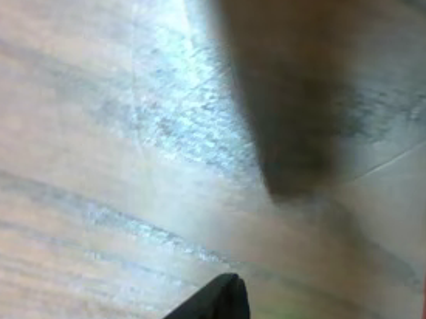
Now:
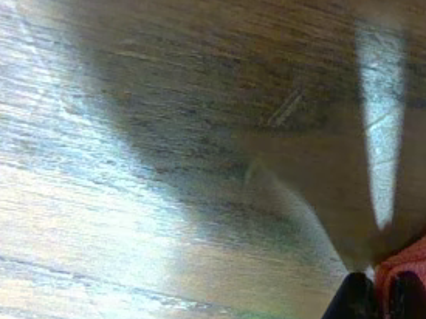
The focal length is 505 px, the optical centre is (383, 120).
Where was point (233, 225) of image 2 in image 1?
[301, 207]
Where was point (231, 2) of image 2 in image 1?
[339, 43]
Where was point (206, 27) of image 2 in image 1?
[318, 58]
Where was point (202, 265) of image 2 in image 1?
[269, 237]
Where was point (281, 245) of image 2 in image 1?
[335, 228]
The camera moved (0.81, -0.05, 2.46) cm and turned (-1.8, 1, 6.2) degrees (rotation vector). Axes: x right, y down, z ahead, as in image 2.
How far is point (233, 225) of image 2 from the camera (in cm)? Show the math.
In image 1: (301, 207)
Lens distortion: small
Corrected for the turn = (301, 207) rotated by (1.8, -1, -6.2) degrees = (301, 200)
Parallax in x = 301 - 233 = 68 px
Pixels from centre = 301 - 383 = -82 px
Depth = (focal length × move right - pixels from centre × move ahead) / parallax = (505 × 0.81 - (-82) × 2.46) / 68 = (409.05 - (-201.72)) / 68 = 610.77 / 68 = 9.0 cm
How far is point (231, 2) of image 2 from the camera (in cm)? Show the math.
In image 1: (339, 43)
Lens distortion: small
Corrected for the turn = (339, 43) rotated by (1.8, -1, -6.2) degrees = (321, 32)
Parallax in x = 321 - 231 = 90 px
Pixels from centre = 321 - 383 = -62 px
Depth = (focal length × move right - pixels from centre × move ahead) / parallax = (505 × 0.81 - (-62) × 2.46) / 90 = (409.05 - (-152.52)) / 90 = 561.57 / 90 = 6.2 cm
